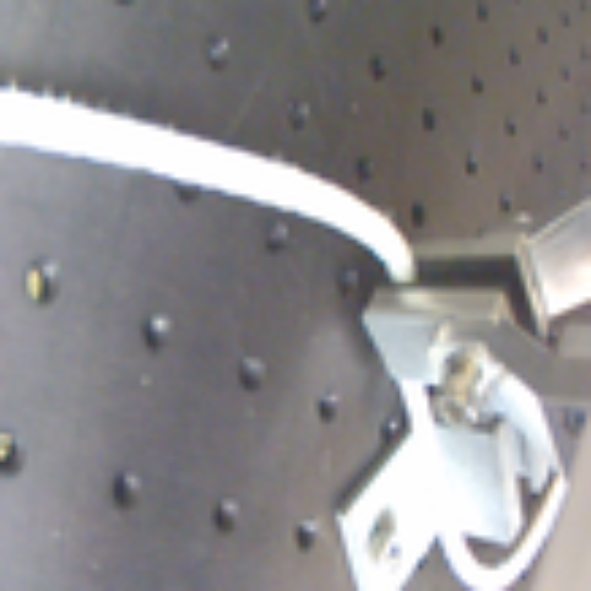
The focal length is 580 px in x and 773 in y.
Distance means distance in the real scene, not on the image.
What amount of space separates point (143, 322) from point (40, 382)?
23mm

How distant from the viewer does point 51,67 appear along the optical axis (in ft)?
0.33

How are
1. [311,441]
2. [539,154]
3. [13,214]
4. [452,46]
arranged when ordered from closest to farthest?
1. [13,214]
2. [311,441]
3. [452,46]
4. [539,154]

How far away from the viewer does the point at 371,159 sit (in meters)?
0.16

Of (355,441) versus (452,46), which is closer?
(355,441)

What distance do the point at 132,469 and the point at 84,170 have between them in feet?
0.15

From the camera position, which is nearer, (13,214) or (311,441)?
(13,214)

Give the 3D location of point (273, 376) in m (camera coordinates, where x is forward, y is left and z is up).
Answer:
(0.132, 0.005, -0.014)

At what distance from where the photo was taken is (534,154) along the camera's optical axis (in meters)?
0.22

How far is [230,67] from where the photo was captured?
12.7cm

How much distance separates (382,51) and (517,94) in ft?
0.27

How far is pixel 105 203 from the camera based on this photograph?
0.11 metres

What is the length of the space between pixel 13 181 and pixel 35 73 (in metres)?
0.02

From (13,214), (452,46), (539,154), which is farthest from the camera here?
(539,154)

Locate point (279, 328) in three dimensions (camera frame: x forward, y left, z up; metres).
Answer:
(0.133, 0.004, -0.006)

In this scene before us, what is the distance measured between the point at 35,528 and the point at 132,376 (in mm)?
29

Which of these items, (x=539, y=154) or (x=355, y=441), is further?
(x=539, y=154)

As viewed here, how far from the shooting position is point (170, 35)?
0.12m

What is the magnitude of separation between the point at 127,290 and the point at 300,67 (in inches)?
2.46

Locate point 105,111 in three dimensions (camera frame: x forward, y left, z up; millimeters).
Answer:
(107, 37, 27)

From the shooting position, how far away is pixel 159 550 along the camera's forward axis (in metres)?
0.11

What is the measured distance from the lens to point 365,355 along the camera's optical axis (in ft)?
0.50

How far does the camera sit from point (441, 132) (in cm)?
17.8
